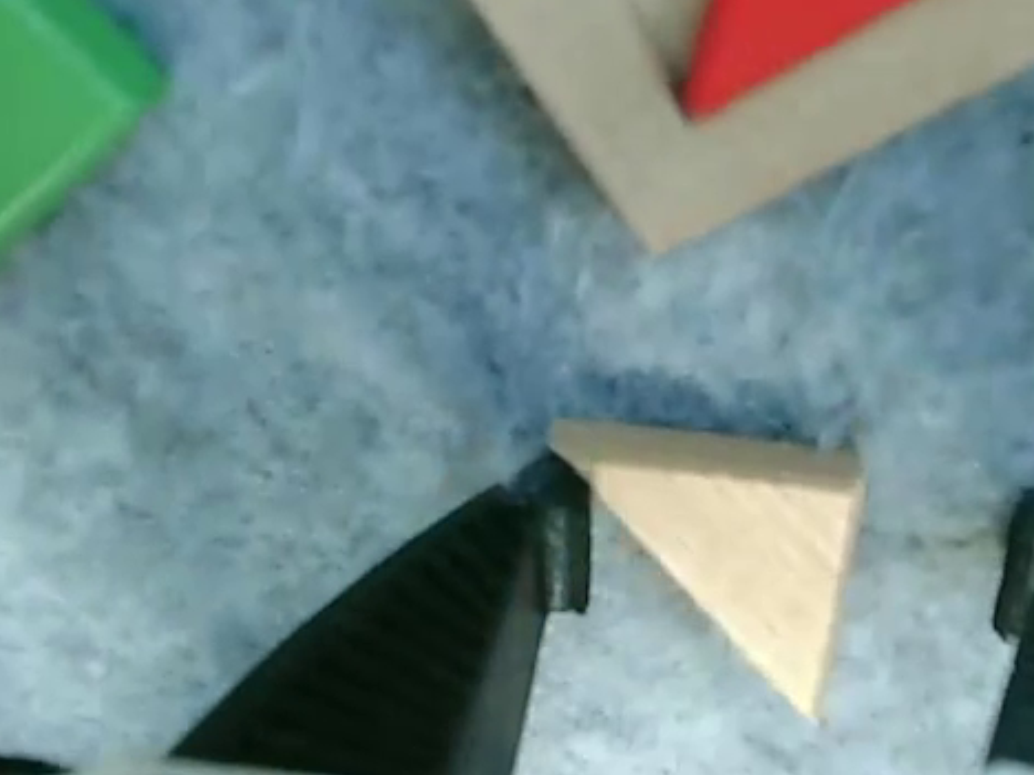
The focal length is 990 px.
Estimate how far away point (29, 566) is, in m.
0.133
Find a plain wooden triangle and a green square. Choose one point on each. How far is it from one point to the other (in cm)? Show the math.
Plain wooden triangle: pixel (741, 531), depth ≈ 10.6 cm
Green square: pixel (9, 129), depth ≈ 9.2 cm
Gap across the image ≈ 7.9 cm
Depth gap = 10.6 - 9.2 = 1.4 cm
Total distance = sqrt(gap across the image^2 + depth gap^2) = sqrt(7.9^2 + 1.4^2) = 8.0 cm
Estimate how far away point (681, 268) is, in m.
0.102
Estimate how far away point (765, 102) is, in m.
0.084
